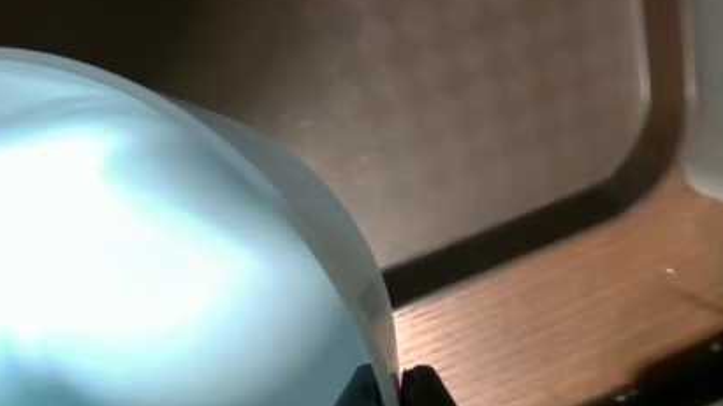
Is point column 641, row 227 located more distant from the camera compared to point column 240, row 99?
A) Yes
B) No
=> A
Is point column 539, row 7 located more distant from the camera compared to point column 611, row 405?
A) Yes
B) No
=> B
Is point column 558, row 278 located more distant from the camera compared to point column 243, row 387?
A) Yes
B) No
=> A
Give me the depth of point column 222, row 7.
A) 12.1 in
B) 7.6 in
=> B
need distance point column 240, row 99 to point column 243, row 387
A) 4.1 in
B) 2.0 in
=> A
